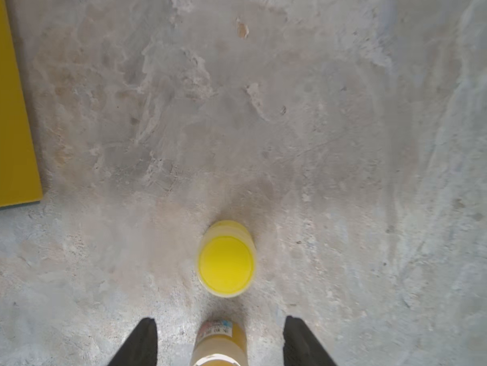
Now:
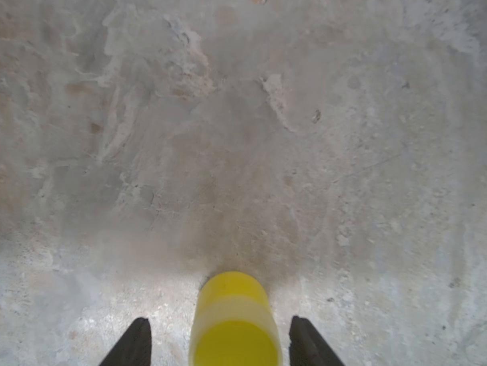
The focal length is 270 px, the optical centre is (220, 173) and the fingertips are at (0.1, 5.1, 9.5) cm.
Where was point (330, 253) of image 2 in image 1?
[297, 207]
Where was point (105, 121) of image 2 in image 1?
[140, 116]
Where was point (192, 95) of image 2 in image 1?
[199, 98]
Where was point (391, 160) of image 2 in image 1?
[337, 139]
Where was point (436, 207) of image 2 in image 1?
[371, 173]
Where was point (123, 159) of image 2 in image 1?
[152, 142]
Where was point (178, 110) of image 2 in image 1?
[189, 108]
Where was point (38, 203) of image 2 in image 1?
[93, 172]
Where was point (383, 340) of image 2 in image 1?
[340, 274]
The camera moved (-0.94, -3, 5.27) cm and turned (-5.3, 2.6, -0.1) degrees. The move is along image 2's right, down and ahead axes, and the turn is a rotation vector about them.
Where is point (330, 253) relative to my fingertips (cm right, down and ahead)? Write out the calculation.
Same point in image 1: (297, 207)
Lens distortion: small
Without the rotation = (297, 207) rotated by (5.3, -2.6, 0.1) degrees = (283, 182)
Shift in y = 182 - 253 = -71 px
Pixels from centre = 182 - 173 = 9 px
Depth = (focal length · move down - pixels from centre · move ahead) / shift = (270 · (-3) - 9 · 5.27) / (-71) = (-810 - 47.43) / (-71) = -857.43 / (-71) = 12.1 cm
Right of the camera ≈ 4.9 cm
Down from the camera ≈ 3.4 cm
Offset = (right, down, depth) - fingertips = (4.9, 3.4, 12.1) - (0.1, 5.1, 9.5) = (4.8, -1.7, 2.6) cm
Is that point where the fingertips would close? no
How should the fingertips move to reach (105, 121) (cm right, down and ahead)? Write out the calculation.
Same point in image 1: (140, 116)
Lens distortion: small, but non-square pixels can throw off triangulation
Depth by eye ≈ 12.1 cm
Right of the camera = (x - centre x) · depth / focal length = (105 - 220) · 12.1 / 270 = -5.2 cm
Down from the camera = (y - centre y) · depth / focal length = (121 - 173) · 12.1 / 270 = -2.3 cm
Offset = (right, down, depth) - fingertips = (-5.2, -2.3, 12.1) - (0.1, 5.1, 9.5) = (-5.3, -7.4, 2.6) cm
Is that point where the fingertips would close? no
